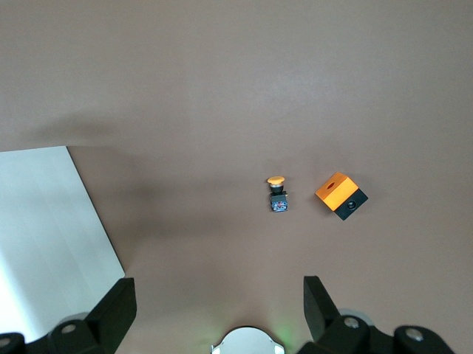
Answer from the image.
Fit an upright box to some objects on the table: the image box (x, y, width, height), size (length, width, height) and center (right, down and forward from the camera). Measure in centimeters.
- orange and black block: [316, 172, 52, 49]; [7.3, 7.0, 7.4]; [22.4, 3.6, 62.3] cm

